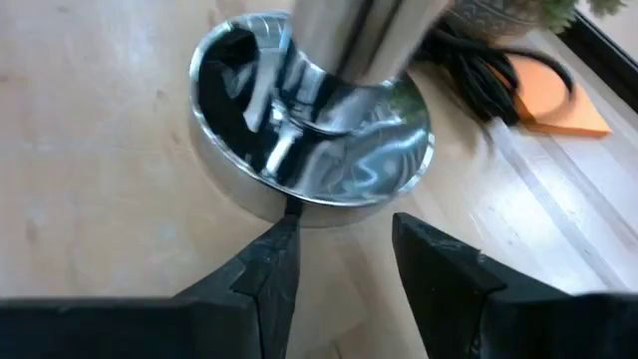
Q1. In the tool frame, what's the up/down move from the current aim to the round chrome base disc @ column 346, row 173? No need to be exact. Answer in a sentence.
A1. In the tool frame, the up-or-down offset from the tool line to the round chrome base disc is 2 centimeters up.

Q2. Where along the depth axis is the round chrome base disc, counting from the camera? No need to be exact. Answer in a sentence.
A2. The round chrome base disc sits 11 centimeters from the camera.

